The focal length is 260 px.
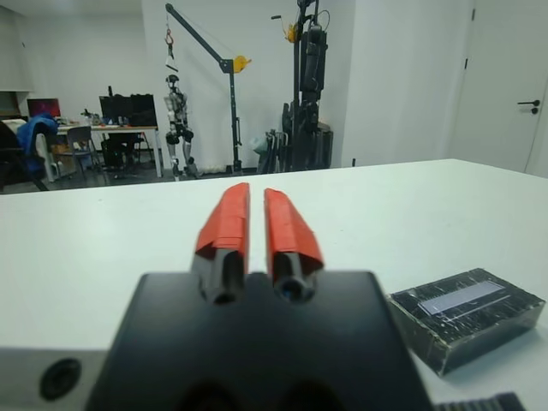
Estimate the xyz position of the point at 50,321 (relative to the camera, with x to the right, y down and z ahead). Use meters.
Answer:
(-0.184, 0.094, 0.226)

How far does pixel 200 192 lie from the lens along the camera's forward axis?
1.852ft

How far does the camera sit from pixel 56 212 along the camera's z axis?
44.4 cm

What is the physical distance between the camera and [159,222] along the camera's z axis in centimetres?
41.5

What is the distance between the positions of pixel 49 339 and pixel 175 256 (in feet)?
0.472

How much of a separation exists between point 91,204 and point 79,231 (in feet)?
0.396

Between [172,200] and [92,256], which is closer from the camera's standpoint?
[92,256]

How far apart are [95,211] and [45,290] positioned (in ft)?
0.730

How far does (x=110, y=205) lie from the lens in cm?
47.9

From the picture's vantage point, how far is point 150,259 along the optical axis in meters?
0.322

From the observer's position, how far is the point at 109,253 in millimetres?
327

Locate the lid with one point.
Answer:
[462,300]

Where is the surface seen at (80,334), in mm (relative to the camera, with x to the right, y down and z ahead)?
(-149, 99, 214)

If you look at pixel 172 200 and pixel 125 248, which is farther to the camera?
pixel 172 200

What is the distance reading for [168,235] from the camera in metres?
0.374

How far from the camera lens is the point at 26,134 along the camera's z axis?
1.754 m

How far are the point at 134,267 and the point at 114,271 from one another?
2.1 centimetres
